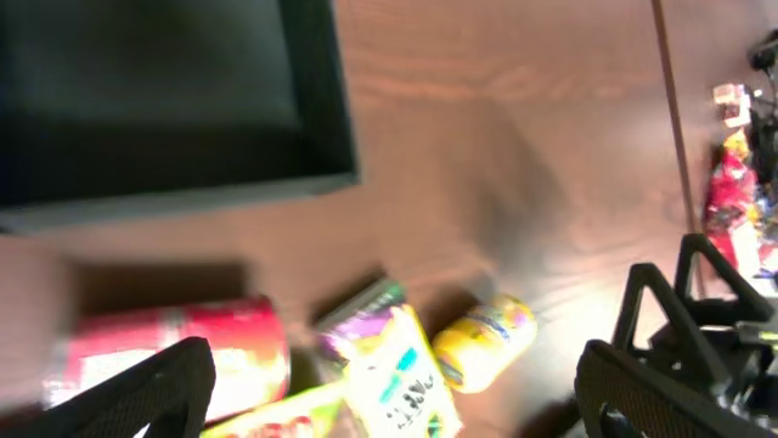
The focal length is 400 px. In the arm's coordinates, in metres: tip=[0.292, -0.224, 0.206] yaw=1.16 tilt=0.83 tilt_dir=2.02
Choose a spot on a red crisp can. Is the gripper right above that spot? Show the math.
Red crisp can: pixel (117, 340)
Going straight down, the gripper lands at: (225, 307)
Offset right in the picture: about -0.050 m
Offset up in the picture: about -0.014 m
Picture right, in the arm's axes = (cos(yaw), sin(yaw)) = (cos(1.16), sin(1.16)) = (0.399, 0.917)
Picture up, in the arm's axes = (-sin(yaw), cos(yaw)) = (-0.917, 0.399)
Move = offset right * picture right + offset up * picture up = -0.050 * (0.399, 0.917) + (-0.014) * (-0.917, 0.399) = (-0.007, -0.051) m
Goal = tip + move = (0.292, -0.224) + (-0.007, -0.051) = (0.285, -0.275) m
Distance to move = sqrt((-0.007)^2 + (-0.051)^2) = 0.051 m
Lined up (within 0.02 m)? 0.051 >= 0.02, so no
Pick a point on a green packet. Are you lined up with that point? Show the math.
Green packet: pixel (298, 417)
Going straight down, the gripper lands at: (225, 307)
Offset right in the picture: about 0.062 m
Offset up in the picture: about -0.083 m
Picture right, in the arm's axes = (cos(yaw), sin(yaw)) = (cos(1.16), sin(1.16)) = (0.399, 0.917)
Picture up, in the arm's axes = (-sin(yaw), cos(yaw)) = (-0.917, 0.399)
Move = offset right * picture right + offset up * picture up = 0.062 * (0.399, 0.917) + (-0.083) * (-0.917, 0.399) = (0.101, 0.024) m
Goal = tip + move = (0.292, -0.224) + (0.101, 0.024) = (0.393, -0.200) m
Distance to move = sqrt(0.101^2 + 0.024^2) = 0.104 m
Lined up (within 0.02 m)? 0.104 >= 0.02, so no
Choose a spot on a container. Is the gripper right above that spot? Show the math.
Container: pixel (477, 347)
Going straight down, the gripper lands at: (225, 307)
Offset right in the picture: about 0.209 m
Offset up in the picture: about -0.042 m
Picture right, in the arm's axes = (cos(yaw), sin(yaw)) = (cos(1.16), sin(1.16)) = (0.399, 0.917)
Picture up, in the arm's axes = (-sin(yaw), cos(yaw)) = (-0.917, 0.399)
Move = offset right * picture right + offset up * picture up = 0.209 * (0.399, 0.917) + (-0.042) * (-0.917, 0.399) = (0.122, 0.175) m
Goal = tip + move = (0.292, -0.224) + (0.122, 0.175) = (0.414, -0.049) m
Distance to move = sqrt(0.122^2 + 0.175^2) = 0.213 m
Lined up (within 0.02 m)? 0.213 >= 0.02, so no
